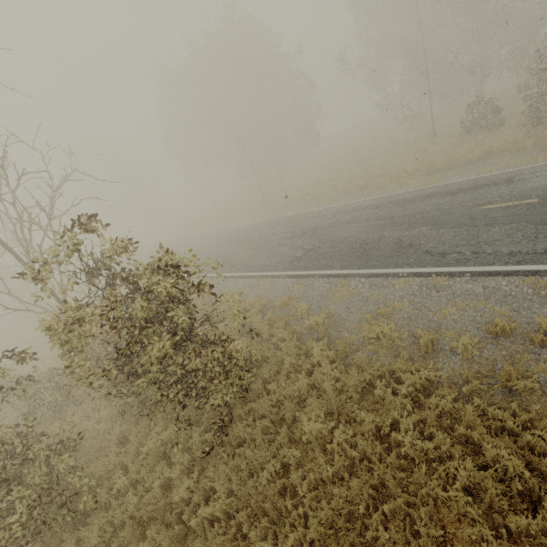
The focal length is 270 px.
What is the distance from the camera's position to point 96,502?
18.5 feet

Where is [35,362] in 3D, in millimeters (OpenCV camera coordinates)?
(-13565, 5090, 15586)

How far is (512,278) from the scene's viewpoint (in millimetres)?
7023

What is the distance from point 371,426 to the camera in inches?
205

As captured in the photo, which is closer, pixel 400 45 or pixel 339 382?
pixel 339 382

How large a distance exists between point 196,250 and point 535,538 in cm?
2044

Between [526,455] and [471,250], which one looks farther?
[471,250]

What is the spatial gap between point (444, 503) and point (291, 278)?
8455mm

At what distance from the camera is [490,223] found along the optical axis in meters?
8.92

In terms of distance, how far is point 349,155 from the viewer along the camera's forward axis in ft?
86.5

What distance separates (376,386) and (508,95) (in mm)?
26307

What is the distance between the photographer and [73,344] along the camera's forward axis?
15.9 ft

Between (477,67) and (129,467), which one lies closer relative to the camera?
(129,467)

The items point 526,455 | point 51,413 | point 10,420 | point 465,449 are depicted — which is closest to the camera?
point 526,455

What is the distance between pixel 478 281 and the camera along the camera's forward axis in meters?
7.41

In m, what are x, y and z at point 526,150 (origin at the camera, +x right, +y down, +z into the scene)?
(11.79, -5.72, 12.77)

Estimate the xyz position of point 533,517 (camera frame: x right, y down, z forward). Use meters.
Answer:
(3.61, 3.38, 3.79)

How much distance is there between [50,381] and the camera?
10.3 m

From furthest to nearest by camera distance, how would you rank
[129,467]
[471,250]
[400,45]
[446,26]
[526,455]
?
[446,26] > [400,45] > [471,250] > [129,467] > [526,455]

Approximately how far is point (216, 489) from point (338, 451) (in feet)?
8.25

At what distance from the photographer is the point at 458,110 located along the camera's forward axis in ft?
80.4

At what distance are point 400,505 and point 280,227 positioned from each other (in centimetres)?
1466
